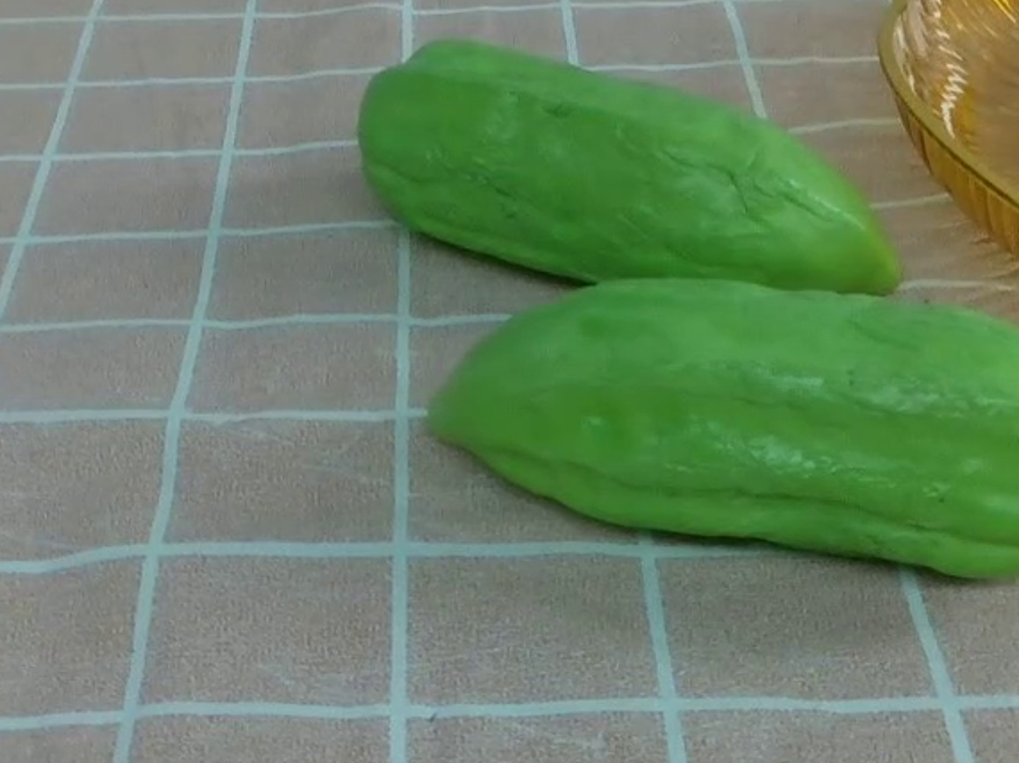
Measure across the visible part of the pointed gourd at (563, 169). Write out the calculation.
Actual size ≈ 12.5 cm
Edges: (359, 119), (895, 252)
Apparent size = √((895 - 359)² + (252 - 119)²) = 552 px
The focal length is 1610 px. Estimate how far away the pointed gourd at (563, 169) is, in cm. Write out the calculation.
Distance = focal length · actual size / apparent size = 1610 · 12.5 / 552 = 36.5 cm
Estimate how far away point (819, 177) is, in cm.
33.5
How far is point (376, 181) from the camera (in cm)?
38.2
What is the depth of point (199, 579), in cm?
30.4
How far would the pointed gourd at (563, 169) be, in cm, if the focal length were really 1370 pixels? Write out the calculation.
Distance = focal length · actual size / apparent size = 1370 · 12.5 / 552 = 31.0 cm
